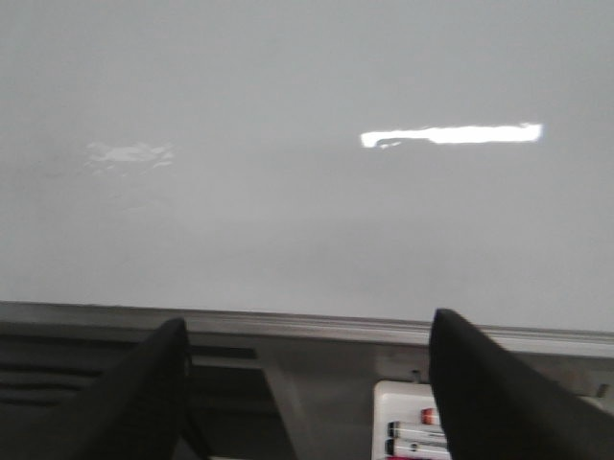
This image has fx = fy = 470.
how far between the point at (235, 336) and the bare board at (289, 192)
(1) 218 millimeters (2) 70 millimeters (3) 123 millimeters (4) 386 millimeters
(3) 123 millimeters
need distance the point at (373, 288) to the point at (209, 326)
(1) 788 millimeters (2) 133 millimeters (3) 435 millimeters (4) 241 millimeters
(2) 133 millimeters
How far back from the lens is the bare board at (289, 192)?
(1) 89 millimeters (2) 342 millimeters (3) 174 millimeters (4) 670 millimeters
(2) 342 millimeters
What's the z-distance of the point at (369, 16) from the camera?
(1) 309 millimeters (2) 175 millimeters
(1) 309 millimeters
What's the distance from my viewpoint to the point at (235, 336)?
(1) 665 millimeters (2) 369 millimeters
(2) 369 millimeters
